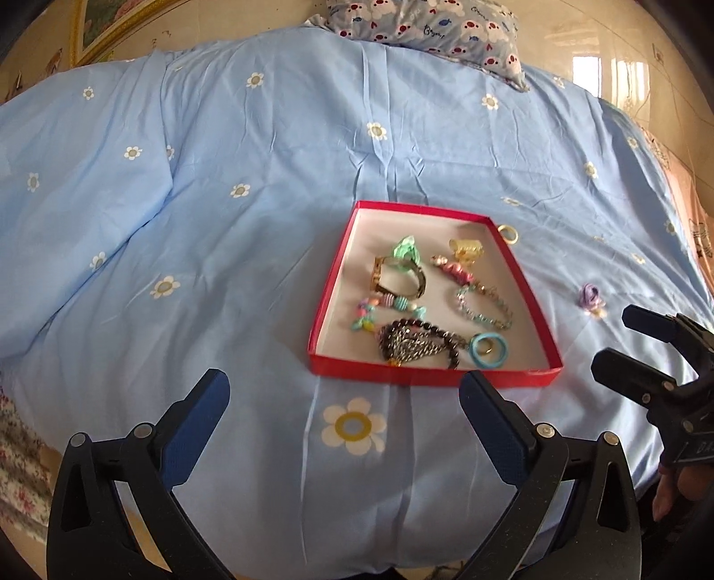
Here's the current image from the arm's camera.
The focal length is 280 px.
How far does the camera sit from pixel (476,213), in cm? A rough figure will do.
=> 38 centimeters
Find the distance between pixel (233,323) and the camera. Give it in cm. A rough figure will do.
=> 26 centimeters
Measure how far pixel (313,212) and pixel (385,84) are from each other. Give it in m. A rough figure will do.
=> 0.37 meters
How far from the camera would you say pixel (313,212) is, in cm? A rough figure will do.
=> 47 centimeters
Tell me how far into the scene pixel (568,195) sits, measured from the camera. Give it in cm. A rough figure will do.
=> 47 centimeters
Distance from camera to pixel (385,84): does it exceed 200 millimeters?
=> yes
